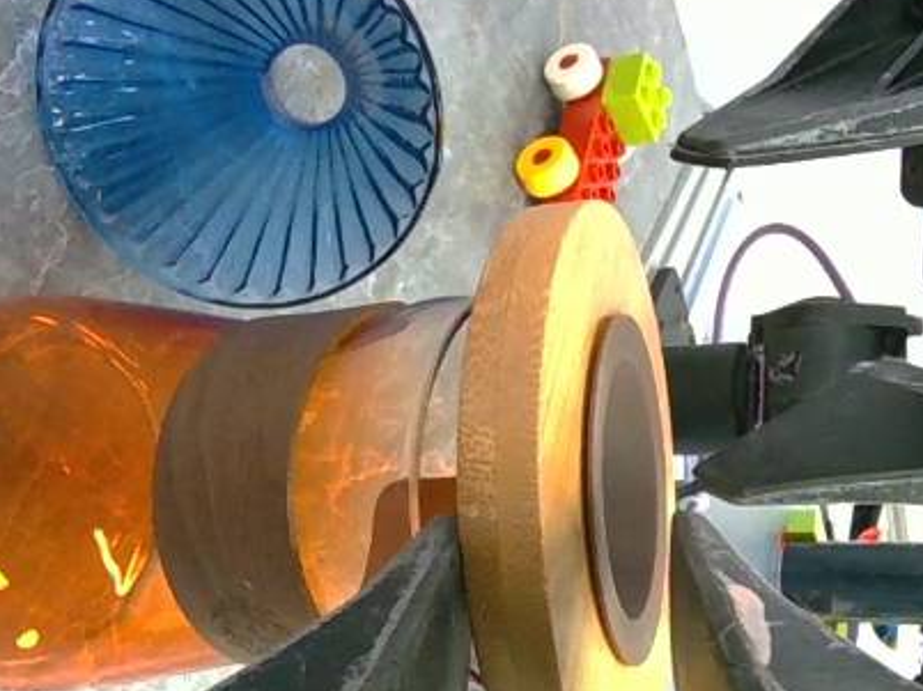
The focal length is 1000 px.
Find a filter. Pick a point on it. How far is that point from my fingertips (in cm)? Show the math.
Where the fingertips would meet: at (565, 533), depth: about 14.9 cm
Filter: at (235, 67), depth: about 28.6 cm
Forward = object depth - fingertip depth = 28.6 - 14.9 = 13.7 cm
Right of the fingertips: about -9.7 cm
Down from the fingertips: about -11.7 cm
Distance = sqrt(forward^2 + right^2 + down^2) = sqrt(13.7^2 + (-9.7)^2 + (-11.7)^2) = 20.5 cm
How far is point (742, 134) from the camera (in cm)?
18.3
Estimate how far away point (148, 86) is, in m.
0.258
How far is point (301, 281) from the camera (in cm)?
25.8
